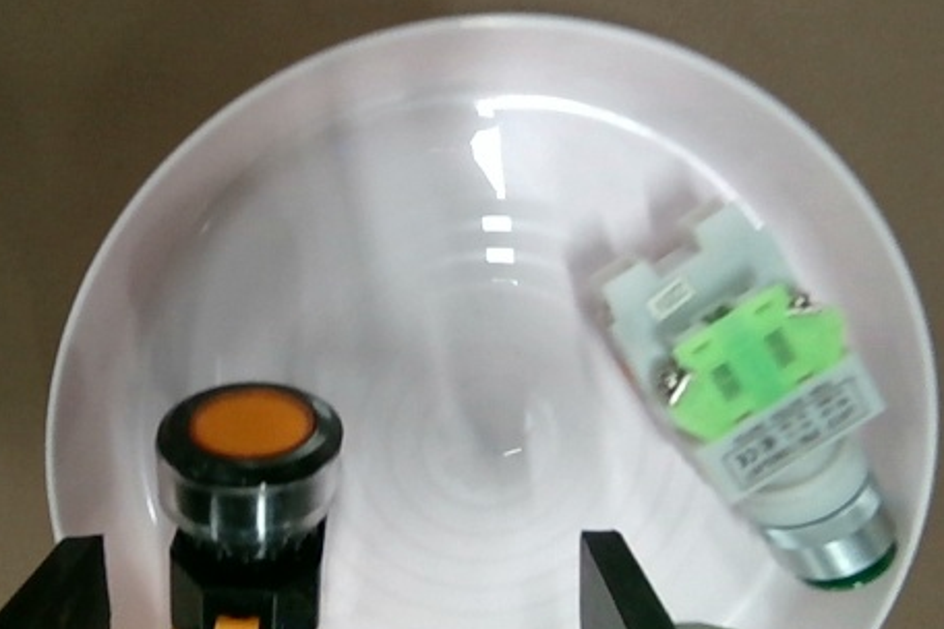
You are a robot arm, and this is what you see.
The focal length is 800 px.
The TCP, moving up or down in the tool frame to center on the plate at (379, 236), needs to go 6.2 cm up.
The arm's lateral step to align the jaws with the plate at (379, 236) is 0.7 cm right.
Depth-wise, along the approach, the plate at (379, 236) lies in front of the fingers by 1.5 cm.
